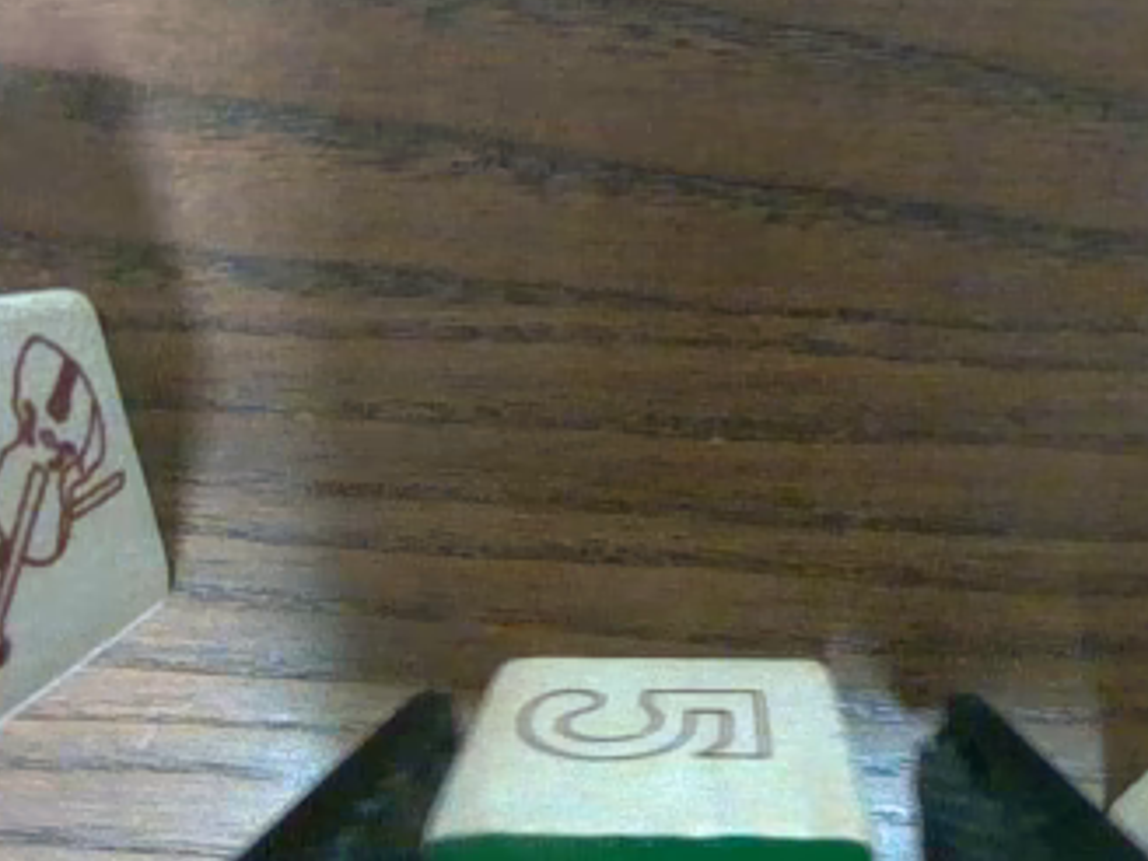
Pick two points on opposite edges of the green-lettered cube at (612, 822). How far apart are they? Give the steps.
Actual size ≈ 2.9 cm
Opposite edges: (432, 822), (862, 822)
Size in the image = 862 - 432 = 430 px
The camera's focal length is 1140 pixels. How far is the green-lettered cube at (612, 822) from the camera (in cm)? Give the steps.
Depth = focal length * actual size / size in the image = 1140 * 2.9 / 430 = 7.7 cm
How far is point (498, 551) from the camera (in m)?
0.103
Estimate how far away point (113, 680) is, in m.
0.105
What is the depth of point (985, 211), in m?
0.098
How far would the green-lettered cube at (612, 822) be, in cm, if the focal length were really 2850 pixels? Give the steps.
Depth = focal length * actual size / size in the image = 2850 * 2.9 / 430 = 19.2 cm
